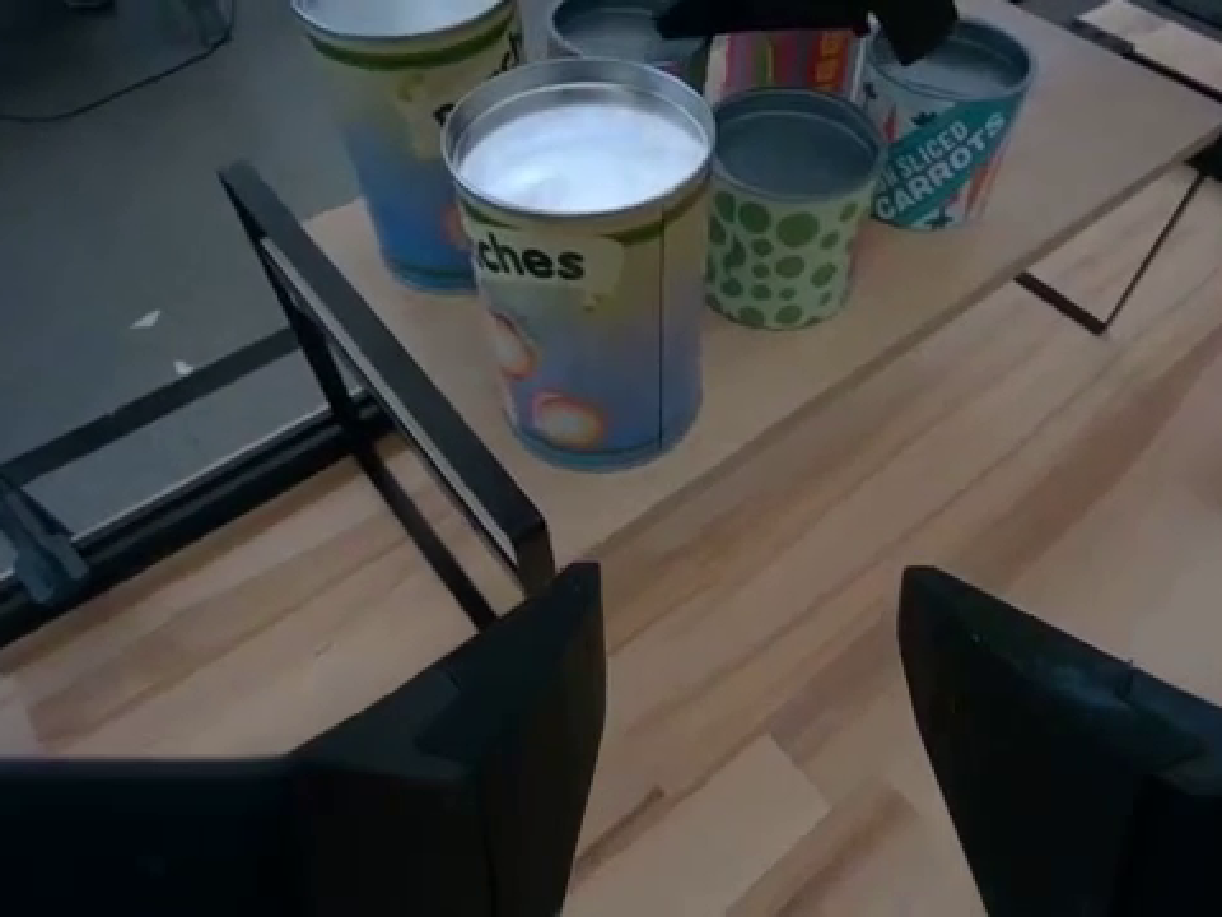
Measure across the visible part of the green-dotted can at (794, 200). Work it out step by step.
True size: about 8.2 cm
Opposite edges: (787, 331), (800, 89)
Size in pixels = sqrt((800 - 787)^2 + (331 - 89)^2) = 242 px
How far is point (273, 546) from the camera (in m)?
0.414
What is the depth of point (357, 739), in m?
0.060
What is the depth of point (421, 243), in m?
0.289
